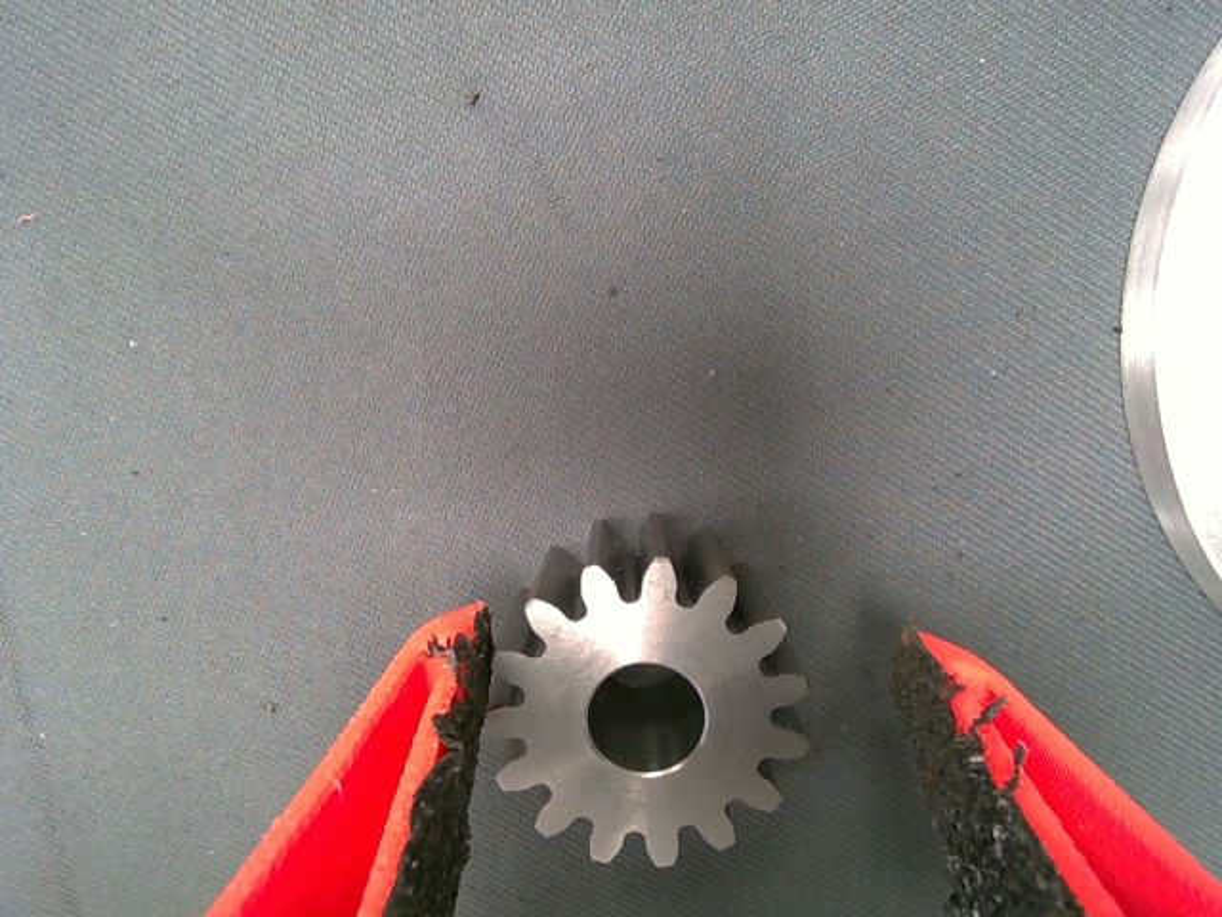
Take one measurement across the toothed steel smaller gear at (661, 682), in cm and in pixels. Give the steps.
Physical size ≈ 3.5 cm
Edges: (590, 819), (722, 565)
Apparent size = √((722 − 590)² + (819 − 565)²) = 286 px
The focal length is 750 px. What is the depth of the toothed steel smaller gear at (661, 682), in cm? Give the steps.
Depth = focal length × physical size ÷ apparent size = 750 × 3.5 ÷ 286 = 9.2 cm
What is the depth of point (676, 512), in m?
0.118
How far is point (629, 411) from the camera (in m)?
0.115
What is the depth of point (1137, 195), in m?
0.111
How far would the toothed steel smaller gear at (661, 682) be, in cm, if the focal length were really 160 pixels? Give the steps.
Depth = focal length × physical size ÷ apparent size = 160 × 3.5 ÷ 286 = 2.0 cm
